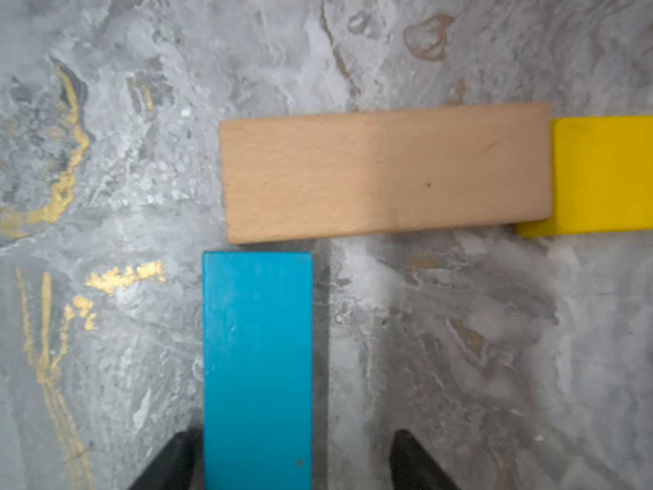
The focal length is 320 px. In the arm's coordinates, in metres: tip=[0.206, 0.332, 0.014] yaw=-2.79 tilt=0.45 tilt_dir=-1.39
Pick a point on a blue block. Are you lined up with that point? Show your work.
Blue block: pixel (257, 287)
Going straight down, the gripper lands at: (296, 450)
Error right in the picture ≈ -0.012 m
Error up in the picture ≈ 0.047 m
Picture right, in the arm's axes = (cos(yaw), sin(yaw)) = (cos(-2.79), sin(-2.79)) = (-0.939, -0.344)
Picture up, in the arm's axes = (-sin(yaw), cos(yaw)) = (0.344, -0.939)
Move = error right · picture right + error up · picture up = -0.012 · (-0.939, -0.344) + 0.047 · (0.344, -0.939) = (0.027, -0.040) m
Target = tip + move = (0.206, 0.332) + (0.027, -0.040) = (0.233, 0.292) m
Length of the move = √(0.027² + (-0.040)²) = 0.048 m
Lined up (within 0.02 m)? 0.048 ≥ 0.02, so no
